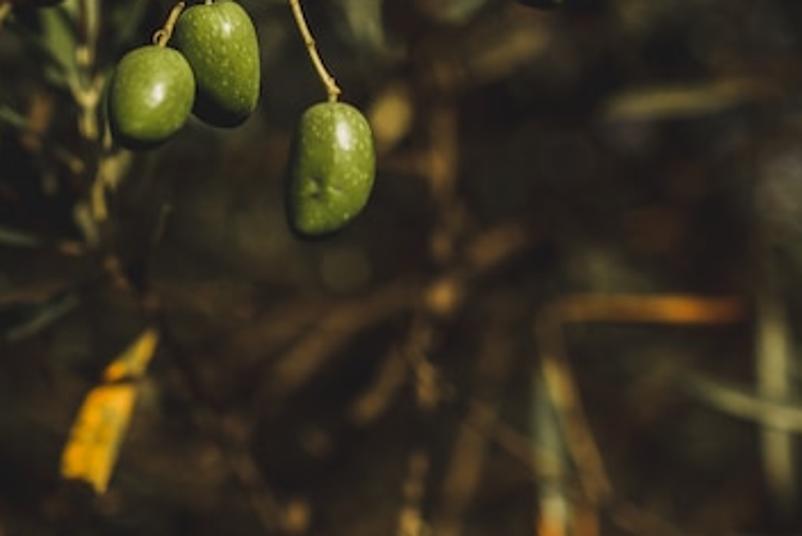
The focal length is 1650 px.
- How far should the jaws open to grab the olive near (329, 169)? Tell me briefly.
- 1.3 cm, roughly.
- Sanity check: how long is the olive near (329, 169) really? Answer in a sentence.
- I'd guess 2.1 cm.
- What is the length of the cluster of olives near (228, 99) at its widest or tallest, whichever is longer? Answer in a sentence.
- It measures roughly 4.3 cm.
